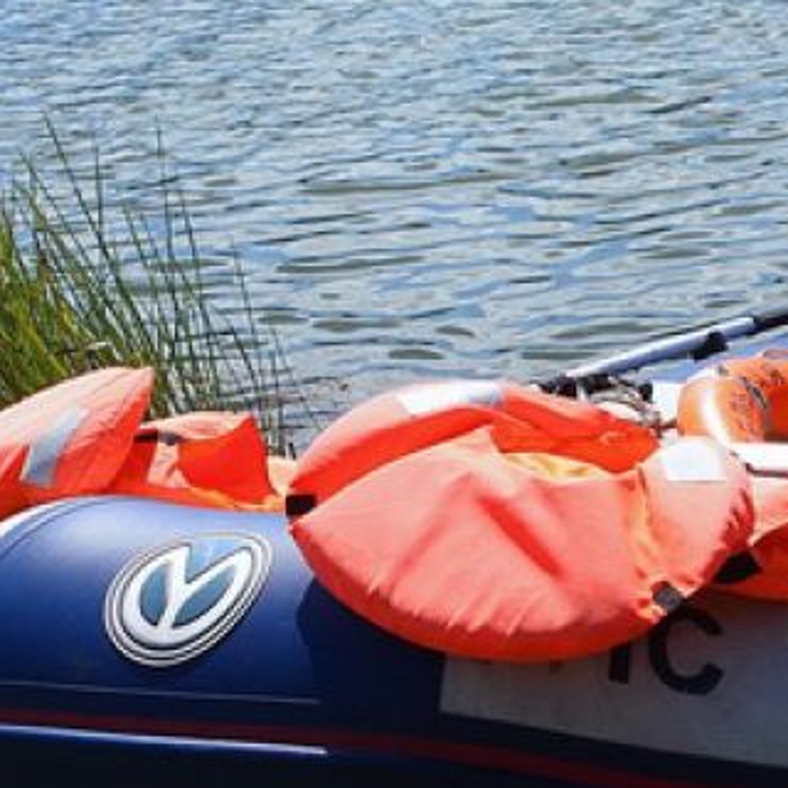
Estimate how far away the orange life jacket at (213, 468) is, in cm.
356.6
